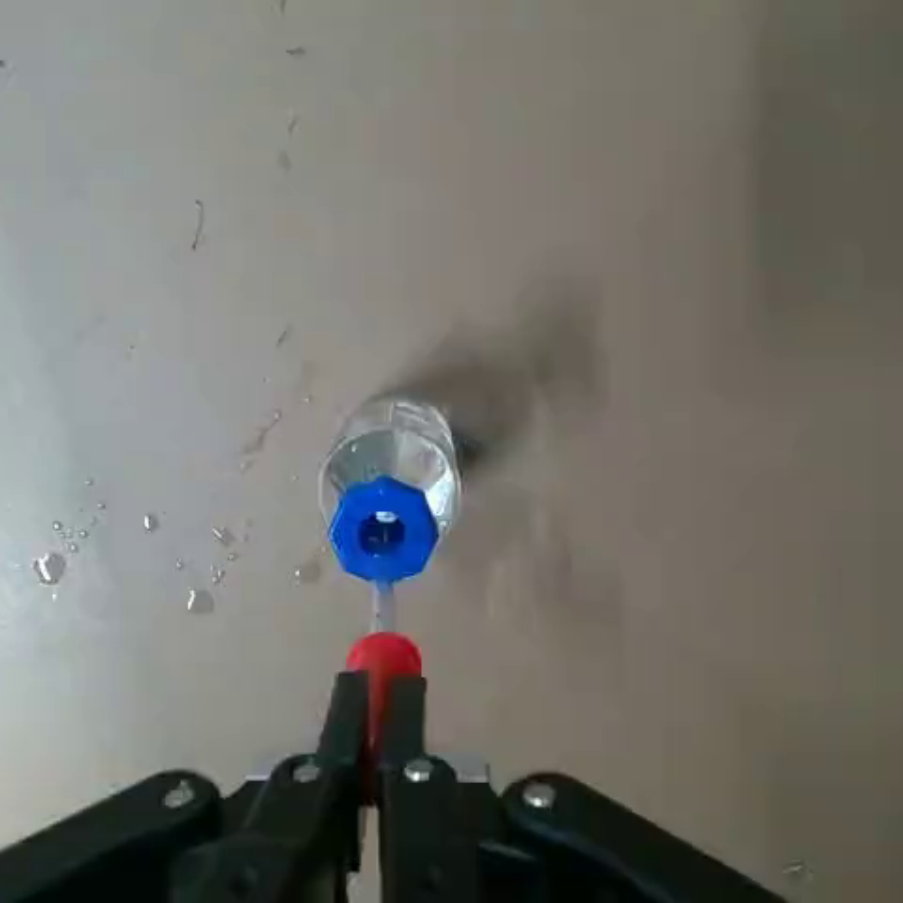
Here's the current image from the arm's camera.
(1) In the real world, how wide is the blue cap?
Solution: Looks like 3.3 centimetres.
